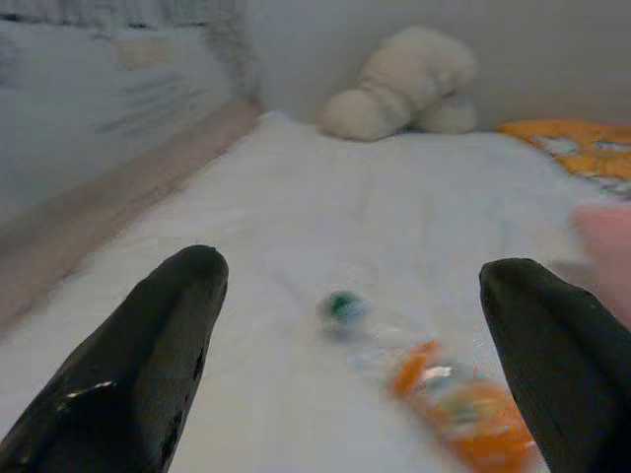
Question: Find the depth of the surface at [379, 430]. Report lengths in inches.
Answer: 11.8

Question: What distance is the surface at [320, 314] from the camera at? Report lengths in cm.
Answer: 41.2

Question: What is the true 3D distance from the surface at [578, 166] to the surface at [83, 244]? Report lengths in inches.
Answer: 37.6

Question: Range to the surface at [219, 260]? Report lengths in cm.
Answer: 10.0

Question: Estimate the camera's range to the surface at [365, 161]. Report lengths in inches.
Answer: 33.6

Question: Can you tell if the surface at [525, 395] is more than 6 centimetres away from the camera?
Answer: Yes.

